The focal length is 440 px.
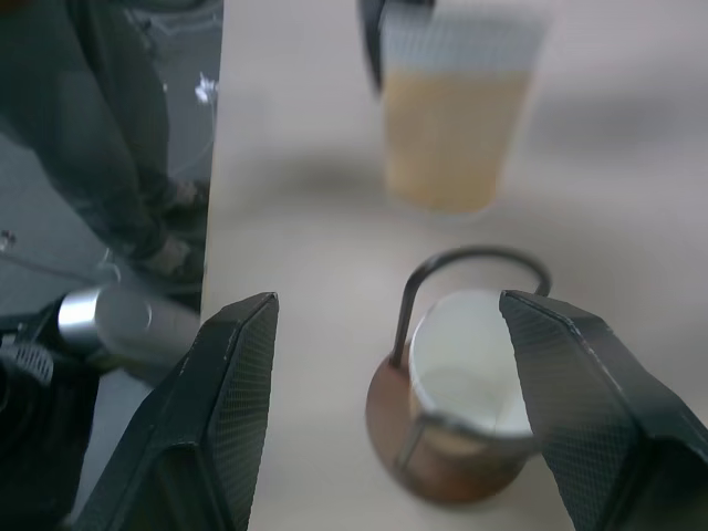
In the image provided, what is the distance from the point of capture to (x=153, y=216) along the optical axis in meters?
1.08

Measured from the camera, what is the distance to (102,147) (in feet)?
2.81

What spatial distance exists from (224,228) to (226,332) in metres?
0.31

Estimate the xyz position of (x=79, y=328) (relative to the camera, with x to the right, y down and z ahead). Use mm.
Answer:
(-248, 55, 400)

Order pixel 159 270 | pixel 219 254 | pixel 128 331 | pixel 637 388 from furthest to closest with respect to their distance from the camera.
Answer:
pixel 159 270, pixel 128 331, pixel 219 254, pixel 637 388

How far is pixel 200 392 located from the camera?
2.53 inches

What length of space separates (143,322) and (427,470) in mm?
326

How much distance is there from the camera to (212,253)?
0.35m

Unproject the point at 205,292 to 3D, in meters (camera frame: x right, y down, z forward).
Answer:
(-0.110, 0.019, 0.335)

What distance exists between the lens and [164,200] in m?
1.13

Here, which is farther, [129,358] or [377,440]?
[129,358]

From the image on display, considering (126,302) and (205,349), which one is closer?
(205,349)

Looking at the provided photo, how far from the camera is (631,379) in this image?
64 mm

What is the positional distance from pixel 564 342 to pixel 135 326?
447 millimetres

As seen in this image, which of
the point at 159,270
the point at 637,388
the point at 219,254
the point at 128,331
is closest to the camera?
the point at 637,388

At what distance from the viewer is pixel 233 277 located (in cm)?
34.2

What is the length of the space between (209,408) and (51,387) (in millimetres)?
391

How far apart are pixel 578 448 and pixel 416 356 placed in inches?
5.42

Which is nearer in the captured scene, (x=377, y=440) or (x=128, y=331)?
(x=377, y=440)

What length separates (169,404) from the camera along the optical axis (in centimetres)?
6.3

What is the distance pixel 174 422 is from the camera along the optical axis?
2.38 inches

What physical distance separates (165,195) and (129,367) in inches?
30.82

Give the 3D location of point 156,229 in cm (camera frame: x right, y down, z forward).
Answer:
(-47.1, -9.3, 106.9)
